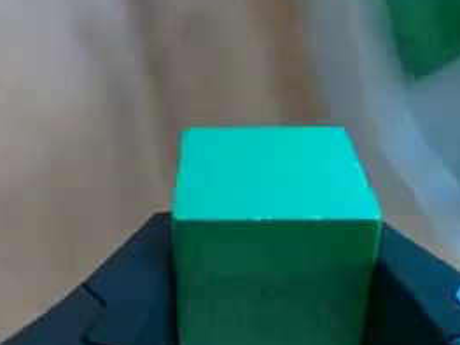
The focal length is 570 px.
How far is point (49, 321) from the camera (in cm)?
6.6
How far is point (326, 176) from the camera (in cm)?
9.0
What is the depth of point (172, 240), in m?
0.083
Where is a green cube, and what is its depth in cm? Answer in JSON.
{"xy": [273, 214], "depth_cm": 8.1}
